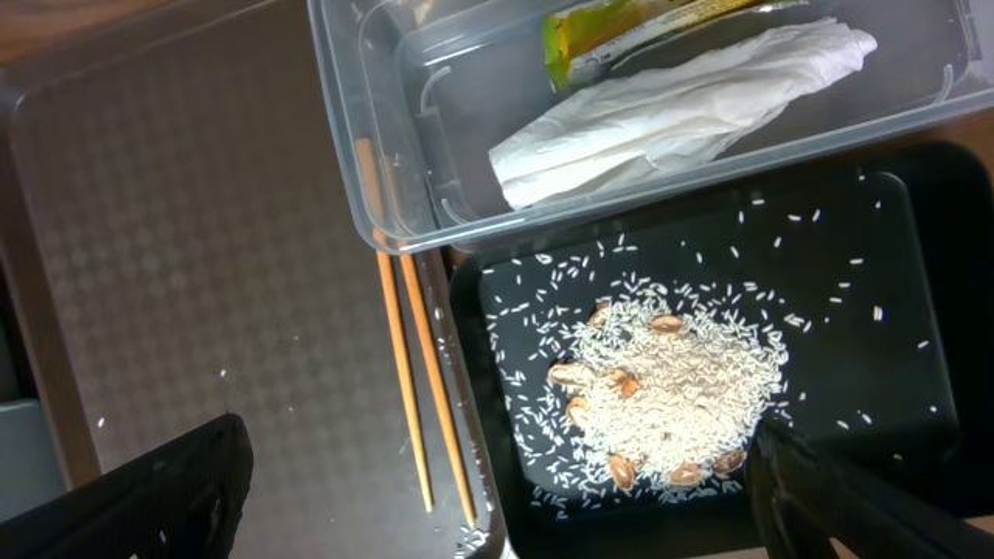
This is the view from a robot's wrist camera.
The black tray at (861,367) lies roughly 28 centimeters from the fingertips.
